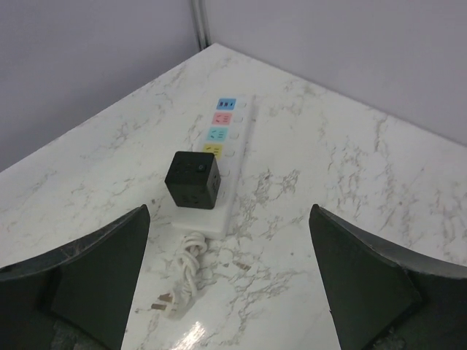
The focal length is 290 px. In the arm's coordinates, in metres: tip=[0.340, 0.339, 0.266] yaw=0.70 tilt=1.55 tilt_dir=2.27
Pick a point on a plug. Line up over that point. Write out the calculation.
Plug: pixel (193, 178)
Going straight down, the gripper lands at: (251, 324)
Offset right in the picture ≈ -0.063 m
Offset up in the picture ≈ 0.158 m
Picture right, in the arm's axes = (cos(yaw), sin(yaw)) = (cos(0.70), sin(0.70)) = (0.765, 0.644)
Picture up, in the arm's axes = (-sin(yaw), cos(yaw)) = (-0.644, 0.765)
Move = offset right · picture right + offset up · picture up = -0.063 · (0.765, 0.644) + 0.158 · (-0.644, 0.765) = (-0.150, 0.080) m
Goal = tip + move = (0.340, 0.339) + (-0.150, 0.080) = (0.190, 0.419) m
Distance to move = √((-0.150)² + 0.080²) = 0.170 m
Already lined up (within 0.02 m)? 0.170 ≥ 0.02, so no
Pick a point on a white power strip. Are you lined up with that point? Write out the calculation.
White power strip: pixel (222, 138)
Going straight down, the gripper lands at: (251, 324)
Offset right in the picture ≈ -0.033 m
Offset up in the picture ≈ 0.289 m
Picture right, in the arm's axes = (cos(yaw), sin(yaw)) = (cos(0.70), sin(0.70)) = (0.765, 0.644)
Picture up, in the arm's axes = (-sin(yaw), cos(yaw)) = (-0.644, 0.765)
Move = offset right · picture right + offset up · picture up = -0.033 · (0.765, 0.644) + 0.289 · (-0.644, 0.765) = (-0.211, 0.200) m
Goal = tip + move = (0.340, 0.339) + (-0.211, 0.200) = (0.129, 0.539) m
Distance to move = √((-0.211)² + 0.200²) = 0.291 m
Lined up (within 0.02 m)? 0.291 ≥ 0.02, so no
